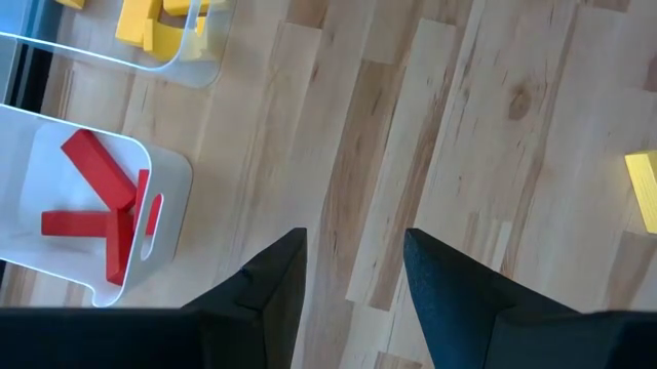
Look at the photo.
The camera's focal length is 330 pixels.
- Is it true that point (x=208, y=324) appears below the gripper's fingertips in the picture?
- Yes.
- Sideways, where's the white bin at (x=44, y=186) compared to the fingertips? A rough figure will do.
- About 12 inches to the left, I think.
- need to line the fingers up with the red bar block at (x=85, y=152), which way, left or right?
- Confirmed: left.
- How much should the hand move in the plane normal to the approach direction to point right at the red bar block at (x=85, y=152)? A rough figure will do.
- Move the gripper 10 inches to the left and 1 inch down.
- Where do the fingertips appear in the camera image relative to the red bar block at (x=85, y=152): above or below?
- In the camera image, the fingertips are below the red bar block at (x=85, y=152).
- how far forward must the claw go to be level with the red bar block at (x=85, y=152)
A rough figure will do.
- About 9 inches, forward only.
